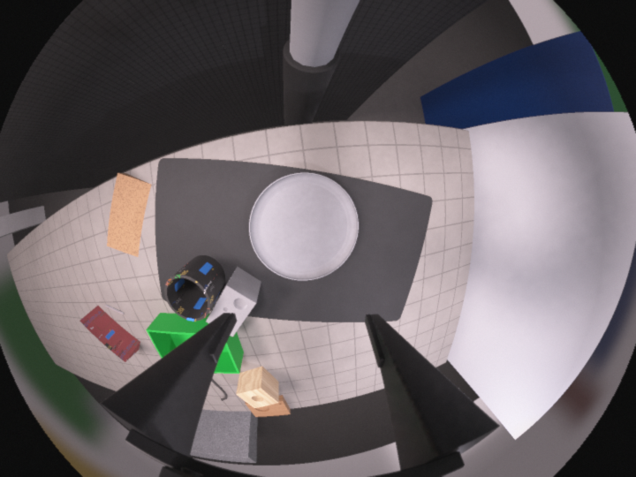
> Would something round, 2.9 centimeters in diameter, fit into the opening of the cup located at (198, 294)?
Yes
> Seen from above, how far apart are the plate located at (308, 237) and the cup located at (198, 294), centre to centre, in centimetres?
18.3
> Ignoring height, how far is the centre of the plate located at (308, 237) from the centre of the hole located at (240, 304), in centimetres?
12.9
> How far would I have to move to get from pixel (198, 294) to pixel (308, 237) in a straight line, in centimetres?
20.8
